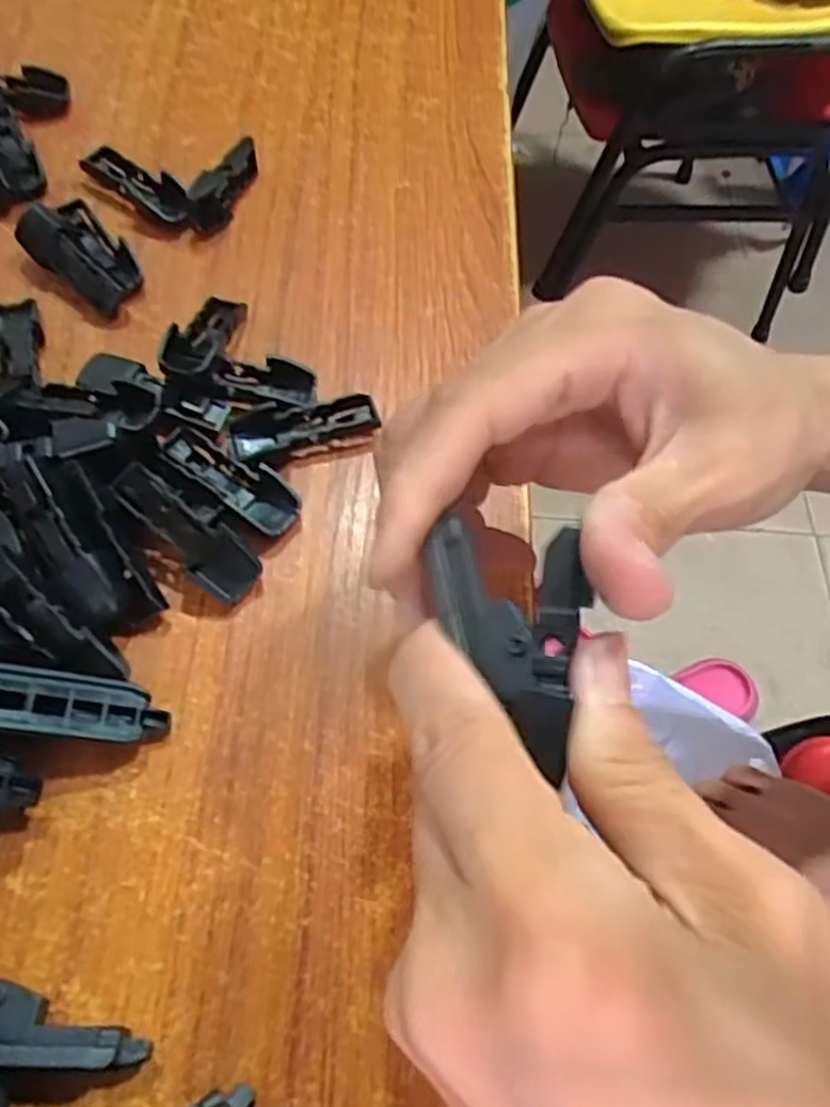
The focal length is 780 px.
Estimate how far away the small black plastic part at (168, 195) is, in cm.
31.8
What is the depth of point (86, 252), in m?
0.282
